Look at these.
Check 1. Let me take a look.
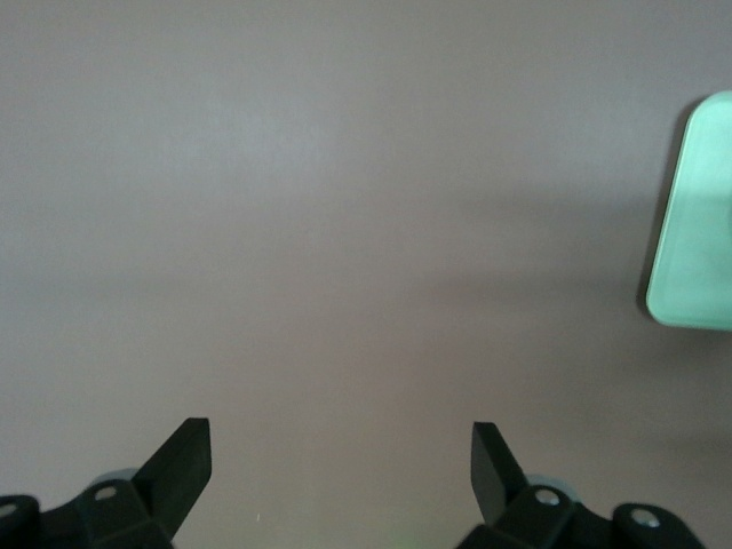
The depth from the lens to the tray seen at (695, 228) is 20 inches.
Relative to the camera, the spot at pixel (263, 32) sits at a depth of 20 inches.
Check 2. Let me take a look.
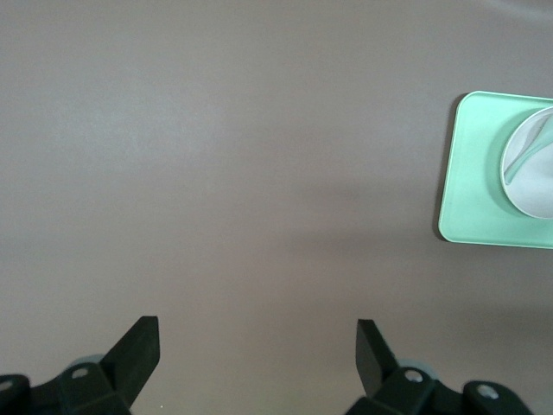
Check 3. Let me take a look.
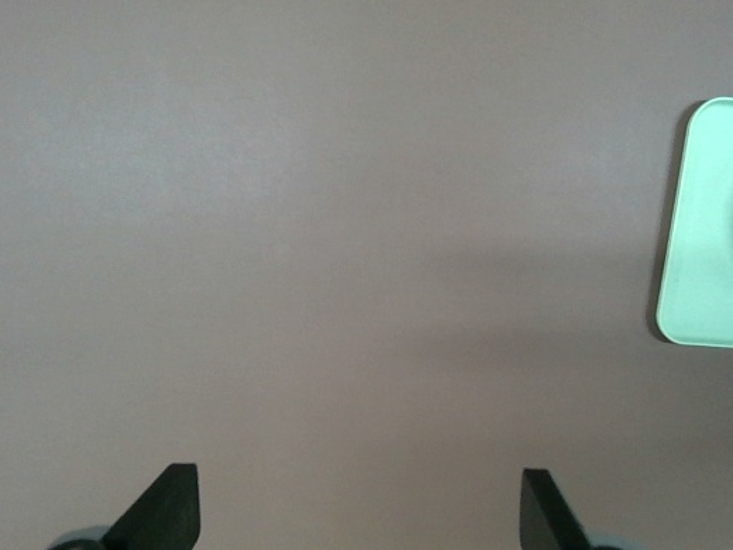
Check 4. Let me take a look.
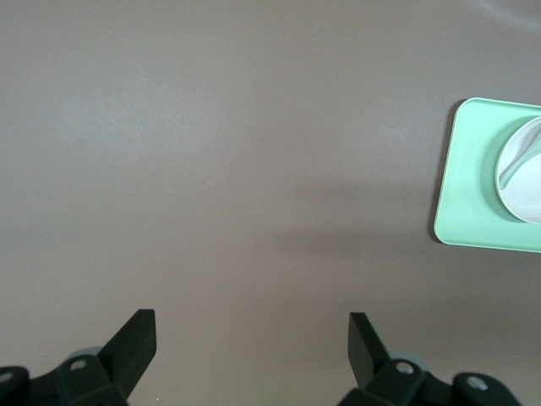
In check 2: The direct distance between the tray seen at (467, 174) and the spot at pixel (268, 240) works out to 15 inches.
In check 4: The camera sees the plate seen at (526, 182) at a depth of 24 inches.
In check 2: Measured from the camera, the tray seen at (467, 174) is 23 inches away.
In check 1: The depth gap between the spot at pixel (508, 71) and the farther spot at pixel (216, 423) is 5 inches.
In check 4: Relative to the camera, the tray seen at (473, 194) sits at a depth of 24 inches.
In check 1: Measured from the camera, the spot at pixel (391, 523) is 25 inches away.
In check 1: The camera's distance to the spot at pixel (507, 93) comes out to 20 inches.
